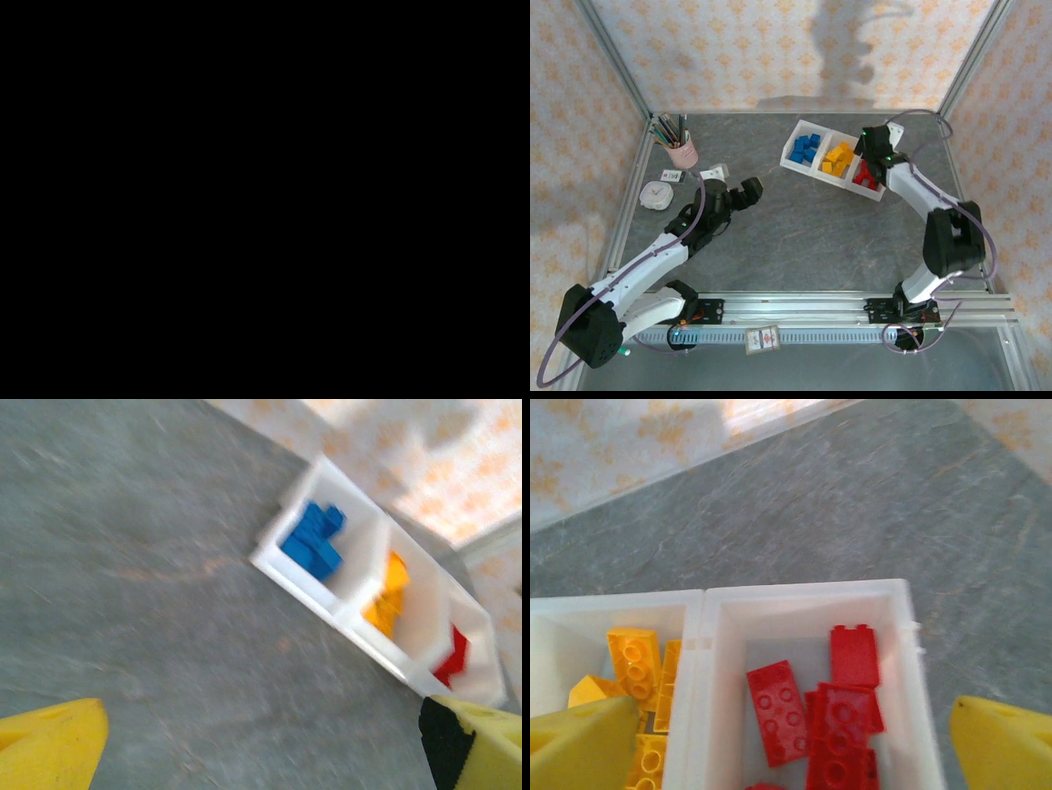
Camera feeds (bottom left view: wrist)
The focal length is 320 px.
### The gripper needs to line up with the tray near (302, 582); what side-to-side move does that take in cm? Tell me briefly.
Best guess: 4.3 cm right.

